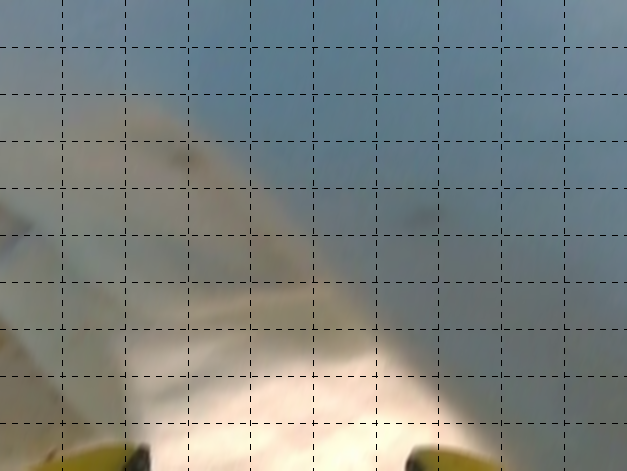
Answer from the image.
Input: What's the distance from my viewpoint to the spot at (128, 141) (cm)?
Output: ~9.4 centimetres
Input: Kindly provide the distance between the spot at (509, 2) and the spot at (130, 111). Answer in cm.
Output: ~5.8 centimetres
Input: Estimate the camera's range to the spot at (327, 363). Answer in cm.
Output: ~11.1 centimetres
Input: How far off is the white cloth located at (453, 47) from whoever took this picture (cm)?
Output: ~10.7 centimetres
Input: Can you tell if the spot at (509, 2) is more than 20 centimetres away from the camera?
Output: No
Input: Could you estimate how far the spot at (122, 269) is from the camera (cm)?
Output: ~9.8 centimetres
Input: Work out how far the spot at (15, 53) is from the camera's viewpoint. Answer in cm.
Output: ~8.9 centimetres
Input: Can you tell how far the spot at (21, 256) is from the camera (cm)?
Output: ~9.3 centimetres
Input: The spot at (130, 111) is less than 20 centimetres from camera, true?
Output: Yes
